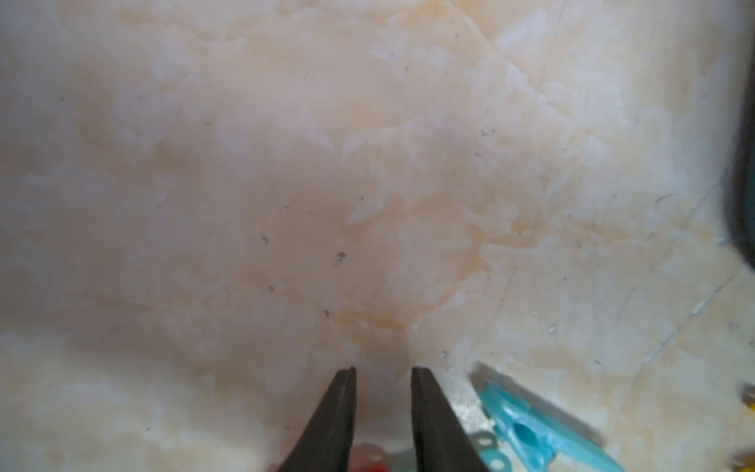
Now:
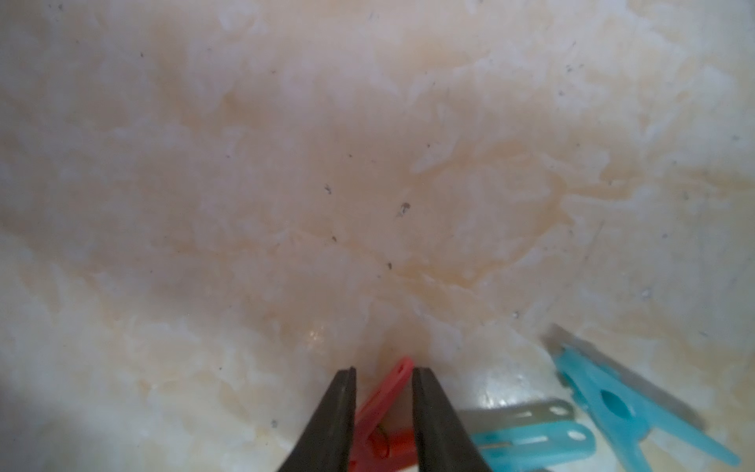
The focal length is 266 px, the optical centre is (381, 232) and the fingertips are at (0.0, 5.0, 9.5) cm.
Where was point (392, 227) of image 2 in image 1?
[329, 276]
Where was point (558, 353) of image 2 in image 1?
[481, 388]
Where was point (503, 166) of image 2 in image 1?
[429, 218]
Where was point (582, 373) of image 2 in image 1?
[500, 407]
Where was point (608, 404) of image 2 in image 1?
[520, 435]
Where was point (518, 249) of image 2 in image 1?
[444, 294]
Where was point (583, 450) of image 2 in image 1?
out of view
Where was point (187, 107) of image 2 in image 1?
[113, 154]
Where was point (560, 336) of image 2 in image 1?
[483, 372]
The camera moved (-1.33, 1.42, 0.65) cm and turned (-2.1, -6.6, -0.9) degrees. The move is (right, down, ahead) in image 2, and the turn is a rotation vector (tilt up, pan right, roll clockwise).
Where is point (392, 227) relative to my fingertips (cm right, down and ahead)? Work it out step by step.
In image 1: (329, 276)
Lens distortion: small, but non-square pixels can throw off triangulation
Depth ≈ 10.4 cm
Right of the camera = (x − centre x) × depth ÷ focal length = (392 − 381) × 10.4 ÷ 266 = 0.4 cm
Down from the camera = (y − centre y) × depth ÷ focal length = (227 − 232) × 10.4 ÷ 266 = -0.2 cm
Offset = (right, down, depth) − fingertips = (0.4, -0.2, 10.4) − (0.0, 5.0, 9.5) = (0.4, -5.2, 0.9) cm
If I closed now, would that point be between the fingertips? no
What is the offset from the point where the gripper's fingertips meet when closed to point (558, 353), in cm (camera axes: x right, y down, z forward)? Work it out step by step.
In image 1: (481, 388)
Lens distortion: small
With the camera's turn undone = (481, 388) rotated by (2.1, 6.6, 0.9) degrees = (513, 385)
Shift in x = 513 − 558 = -45 px
Pixels from centre = 513 − 381 = 132 px
Depth = (focal length × move right − pixels from centre × move ahead) ÷ shift = (266 × (-1.33) − 132 × 0.65) ÷ (-45) = (-353.78 − 85.8) ÷ (-45) = -439.58 ÷ (-45) = 9.8 cm
Right of the camera ≈ 6.5 cm
Down from the camera ≈ 4.2 cm
Offset = (right, down, depth) − fingertips = (6.5, 4.2, 9.8) − (0.0, 5.0, 9.5) = (6.5, -0.8, 0.3) cm
If I closed now, would that point be between the fingertips? no
